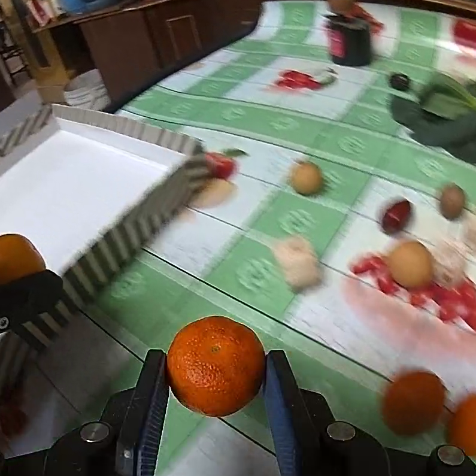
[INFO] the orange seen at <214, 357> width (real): 3.2 cm
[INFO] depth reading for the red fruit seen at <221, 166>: 29.5 cm
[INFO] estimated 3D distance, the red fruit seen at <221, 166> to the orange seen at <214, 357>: 21.5 cm
